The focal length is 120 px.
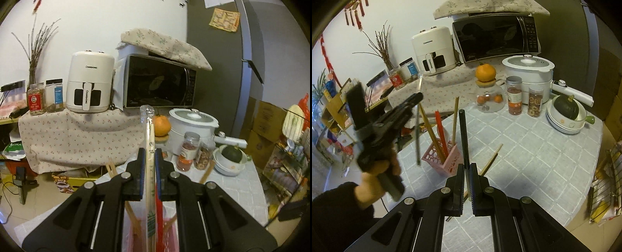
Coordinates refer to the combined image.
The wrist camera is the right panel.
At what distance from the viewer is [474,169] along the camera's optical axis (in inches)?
3.77

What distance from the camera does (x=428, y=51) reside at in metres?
0.509

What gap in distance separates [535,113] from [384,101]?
1.073m

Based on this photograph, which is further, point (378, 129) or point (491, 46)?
point (491, 46)

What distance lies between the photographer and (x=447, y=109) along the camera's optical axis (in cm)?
73.2

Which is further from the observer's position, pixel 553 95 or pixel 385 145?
pixel 553 95

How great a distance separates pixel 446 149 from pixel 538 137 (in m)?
0.299

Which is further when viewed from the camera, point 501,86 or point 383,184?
point 501,86

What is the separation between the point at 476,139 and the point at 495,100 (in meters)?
0.187

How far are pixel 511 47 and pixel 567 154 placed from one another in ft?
1.854

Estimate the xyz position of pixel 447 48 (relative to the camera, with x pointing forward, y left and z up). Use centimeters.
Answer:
(53.8, 11.3, 49.5)

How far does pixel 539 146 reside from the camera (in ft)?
1.087

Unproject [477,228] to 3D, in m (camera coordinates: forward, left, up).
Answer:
(0.230, -0.025, -0.226)

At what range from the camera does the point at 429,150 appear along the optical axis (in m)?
0.309

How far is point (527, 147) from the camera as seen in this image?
13.48 inches

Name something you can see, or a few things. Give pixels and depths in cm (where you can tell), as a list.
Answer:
- pink holder [447, 163]: 27.4 cm
- microwave [496, 36]: 42.9 cm
- wire rack [606, 186]
- glass teapot [489, 101]
- air fryer [433, 50]: 50.9 cm
- black chopstick [464, 135]: 12.3 cm

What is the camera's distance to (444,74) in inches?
24.40

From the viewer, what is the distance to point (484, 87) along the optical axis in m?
0.432
